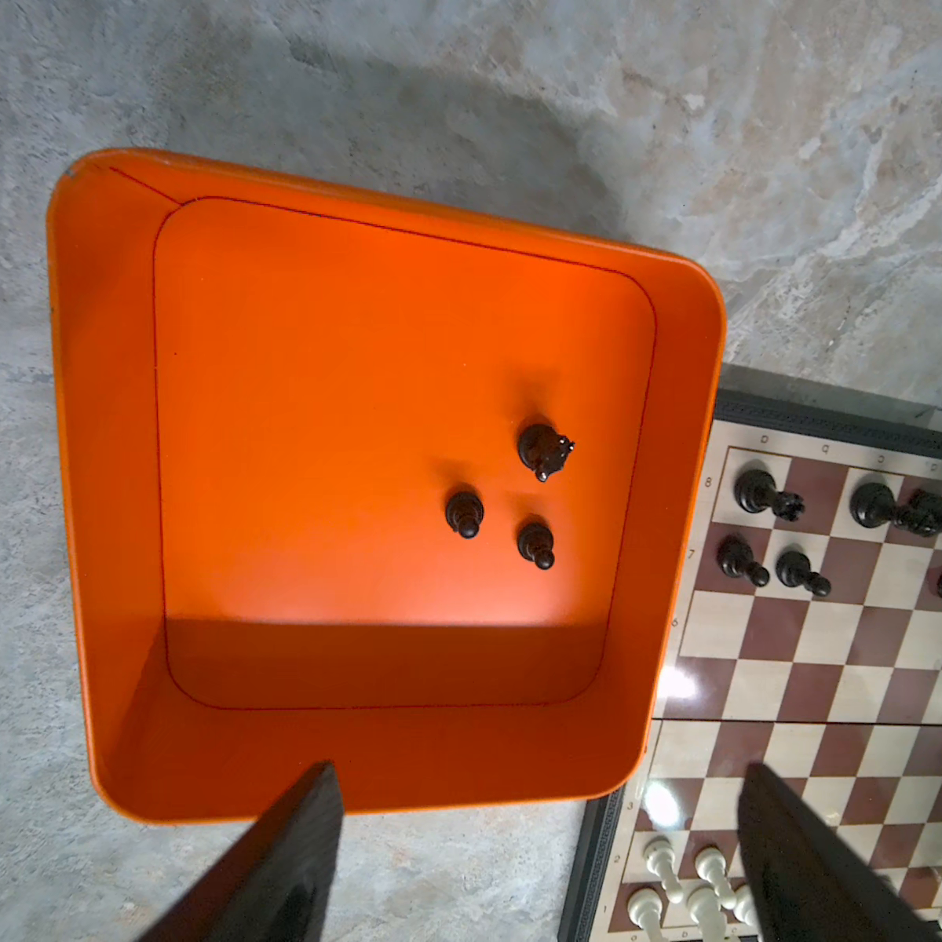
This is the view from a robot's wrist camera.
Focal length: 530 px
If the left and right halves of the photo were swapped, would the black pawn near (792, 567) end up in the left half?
yes
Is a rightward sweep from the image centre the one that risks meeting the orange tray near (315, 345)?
no
